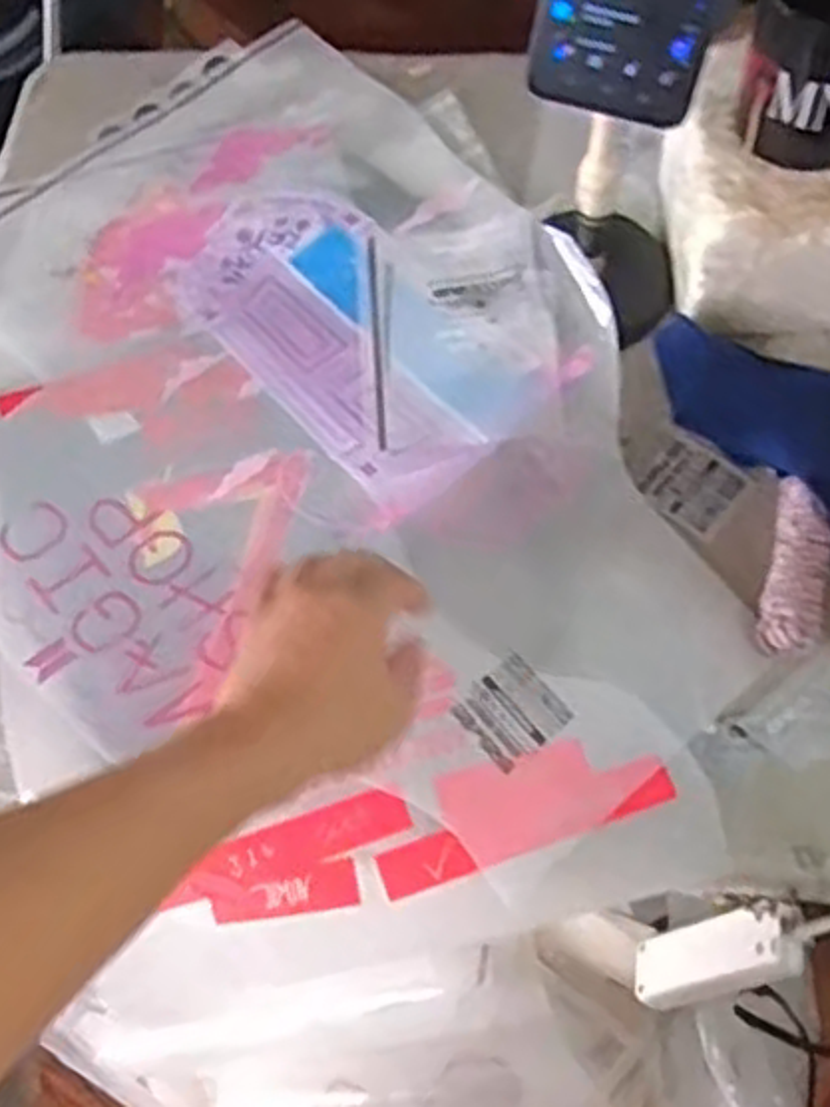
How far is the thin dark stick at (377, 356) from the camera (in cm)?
74.9
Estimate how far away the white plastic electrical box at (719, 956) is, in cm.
69.1
